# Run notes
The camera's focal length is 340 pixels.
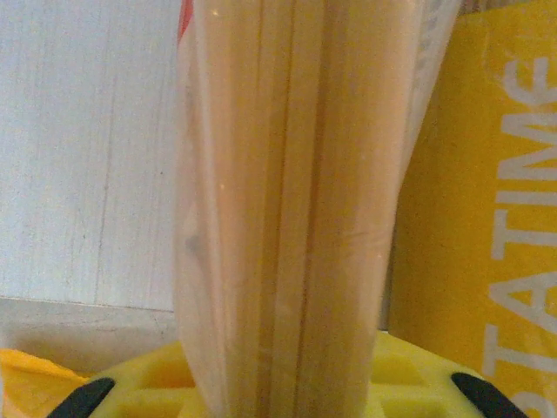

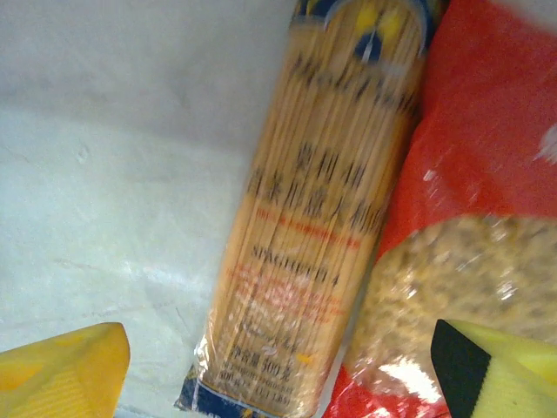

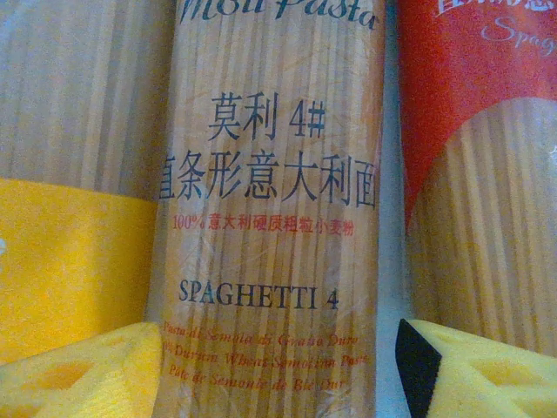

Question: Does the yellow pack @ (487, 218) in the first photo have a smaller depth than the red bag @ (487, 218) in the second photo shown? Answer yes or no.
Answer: yes

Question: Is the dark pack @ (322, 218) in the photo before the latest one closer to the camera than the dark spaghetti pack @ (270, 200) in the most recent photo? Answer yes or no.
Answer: no

